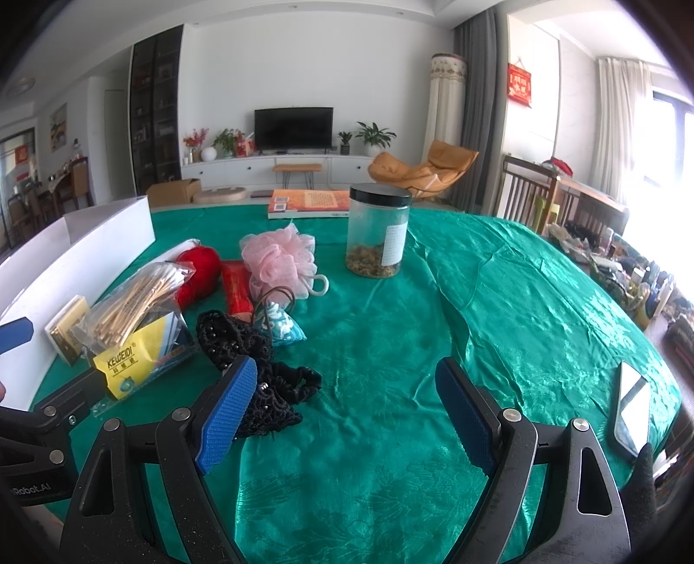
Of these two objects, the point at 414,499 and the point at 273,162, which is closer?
the point at 414,499

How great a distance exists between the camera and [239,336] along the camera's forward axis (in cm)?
19.6

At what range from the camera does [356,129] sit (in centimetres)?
254.7

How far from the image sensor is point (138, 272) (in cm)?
22.4

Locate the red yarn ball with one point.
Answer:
(197, 272)

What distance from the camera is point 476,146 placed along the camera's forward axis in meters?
2.110

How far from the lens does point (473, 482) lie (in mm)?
140

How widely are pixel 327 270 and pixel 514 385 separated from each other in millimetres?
281

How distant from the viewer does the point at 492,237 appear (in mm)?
540

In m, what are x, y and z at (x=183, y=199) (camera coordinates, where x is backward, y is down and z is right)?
(-2.382, -0.934, -1.705)

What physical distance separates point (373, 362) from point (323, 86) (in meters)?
3.014

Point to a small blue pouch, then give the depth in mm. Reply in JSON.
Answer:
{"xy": [279, 326], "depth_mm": 236}

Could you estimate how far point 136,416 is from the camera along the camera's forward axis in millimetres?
161

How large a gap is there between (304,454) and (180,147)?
11.082ft

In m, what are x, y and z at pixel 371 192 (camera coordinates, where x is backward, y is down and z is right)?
(-0.314, -0.117, 0.034)

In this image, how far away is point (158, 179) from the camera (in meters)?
2.551

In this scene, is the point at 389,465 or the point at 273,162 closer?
the point at 389,465

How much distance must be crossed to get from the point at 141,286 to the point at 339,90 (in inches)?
117.15

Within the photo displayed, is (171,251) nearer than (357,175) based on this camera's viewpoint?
Yes
